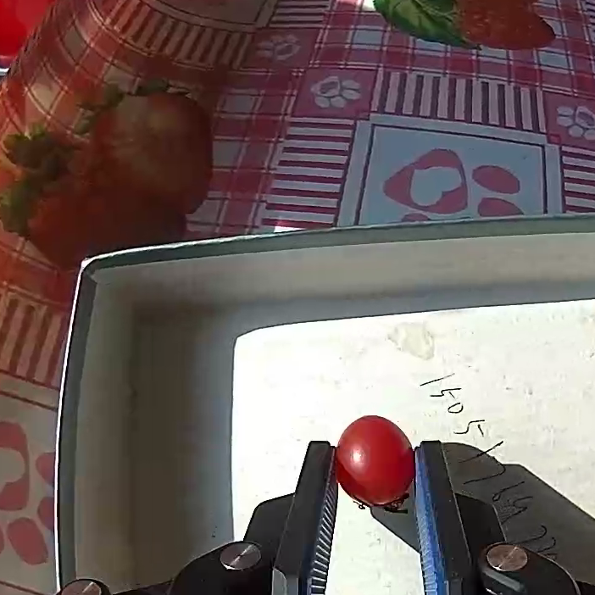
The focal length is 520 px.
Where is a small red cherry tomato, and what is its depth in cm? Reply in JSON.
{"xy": [373, 457], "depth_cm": 11.3}
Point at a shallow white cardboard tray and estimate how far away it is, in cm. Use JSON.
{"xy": [404, 267], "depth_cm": 14.4}
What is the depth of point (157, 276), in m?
0.136
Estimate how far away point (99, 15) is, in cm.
16.8
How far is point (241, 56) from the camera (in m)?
0.203
